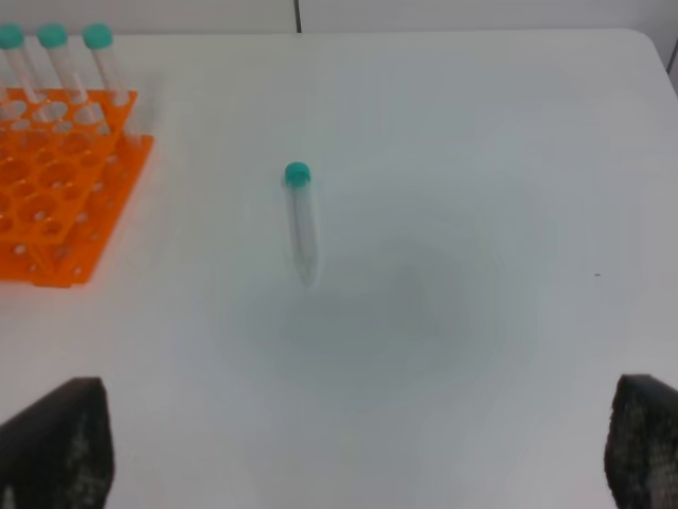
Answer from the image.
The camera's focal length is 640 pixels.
1. At which pixel can you see a test tube, and how far away, in centimeters?
(302, 228), 50 cm
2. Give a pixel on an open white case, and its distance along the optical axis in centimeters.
can't see any open white case
